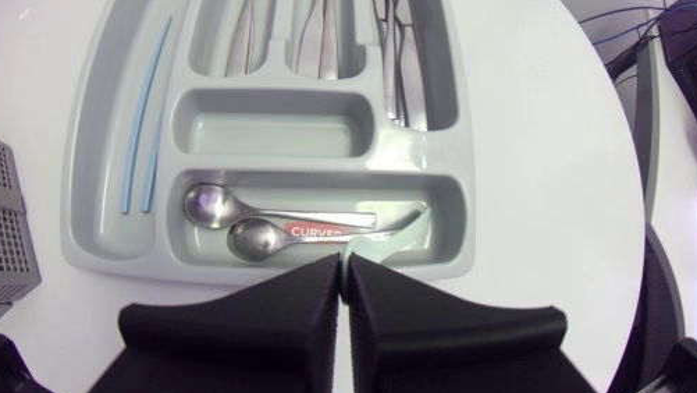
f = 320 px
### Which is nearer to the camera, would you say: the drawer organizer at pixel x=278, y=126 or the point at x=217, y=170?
The point at x=217, y=170.

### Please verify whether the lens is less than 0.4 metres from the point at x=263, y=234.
Yes.

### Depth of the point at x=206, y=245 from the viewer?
0.197 metres.

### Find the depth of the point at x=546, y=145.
0.269 metres.

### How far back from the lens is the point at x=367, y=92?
0.191 metres.

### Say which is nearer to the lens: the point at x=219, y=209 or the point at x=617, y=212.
The point at x=219, y=209.

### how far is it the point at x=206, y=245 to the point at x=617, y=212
0.425 metres.

